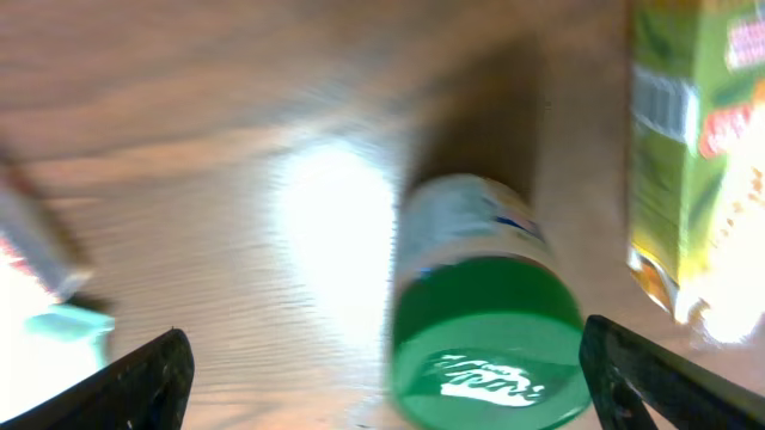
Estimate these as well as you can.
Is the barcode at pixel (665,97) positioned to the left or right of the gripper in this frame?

Right

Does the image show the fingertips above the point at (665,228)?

No

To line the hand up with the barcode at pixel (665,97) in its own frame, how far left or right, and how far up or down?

0.095 m to the right; 0.053 m up

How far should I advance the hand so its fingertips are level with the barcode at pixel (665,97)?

0.062 m

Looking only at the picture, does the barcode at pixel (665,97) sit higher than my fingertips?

Yes

